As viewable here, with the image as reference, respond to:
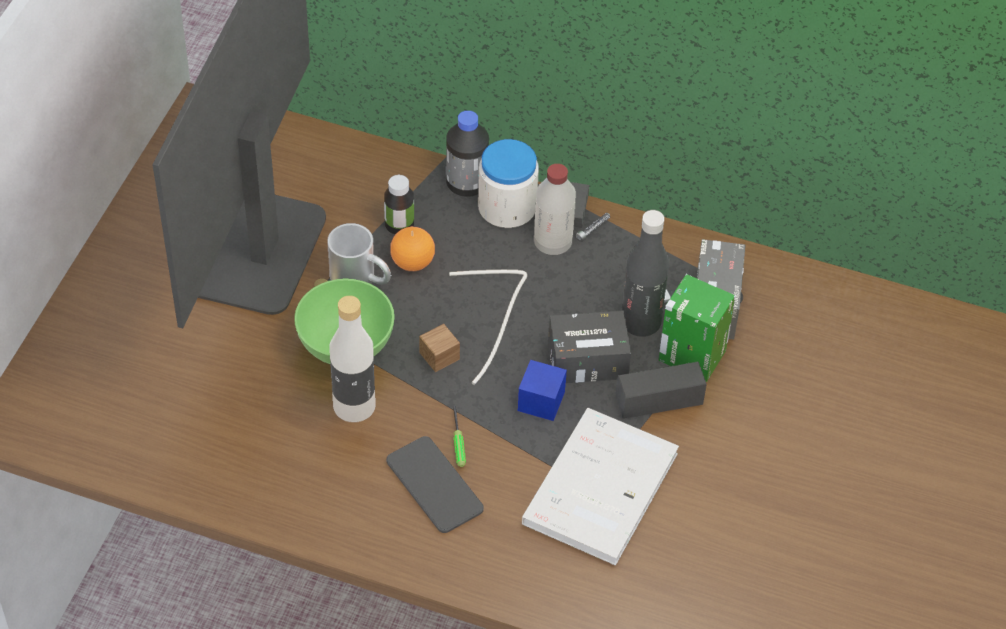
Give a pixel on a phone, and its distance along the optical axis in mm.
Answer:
(435, 484), 2990 mm

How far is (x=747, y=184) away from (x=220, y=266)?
91.8cm

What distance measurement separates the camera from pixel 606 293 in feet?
10.551

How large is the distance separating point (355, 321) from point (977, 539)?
904 mm

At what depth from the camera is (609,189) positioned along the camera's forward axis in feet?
12.188

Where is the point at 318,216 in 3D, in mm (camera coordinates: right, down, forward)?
(-281, -149, 3285)

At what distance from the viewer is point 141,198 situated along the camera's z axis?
3312 millimetres

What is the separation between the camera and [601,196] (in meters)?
3.734

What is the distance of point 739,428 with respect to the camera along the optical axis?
3.071 m

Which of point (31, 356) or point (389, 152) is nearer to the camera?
point (31, 356)

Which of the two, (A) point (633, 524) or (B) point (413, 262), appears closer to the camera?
(A) point (633, 524)

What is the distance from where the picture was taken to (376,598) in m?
3.651

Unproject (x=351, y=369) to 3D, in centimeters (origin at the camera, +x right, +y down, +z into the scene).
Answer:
(-20.8, 7.6, 296.5)

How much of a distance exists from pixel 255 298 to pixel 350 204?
236mm

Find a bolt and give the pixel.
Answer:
[592, 227]

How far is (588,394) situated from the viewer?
310.0cm

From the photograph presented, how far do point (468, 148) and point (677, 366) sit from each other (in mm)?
478

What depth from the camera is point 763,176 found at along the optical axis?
3557 mm

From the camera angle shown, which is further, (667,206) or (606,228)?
(667,206)
